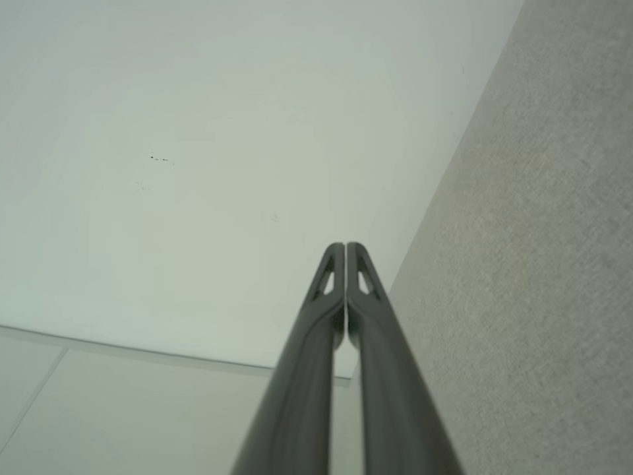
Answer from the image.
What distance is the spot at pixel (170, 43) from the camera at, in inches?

about 22.0 inches

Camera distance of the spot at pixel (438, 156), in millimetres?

about 613 millimetres

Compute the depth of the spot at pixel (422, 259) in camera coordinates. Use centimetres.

about 41.9 centimetres

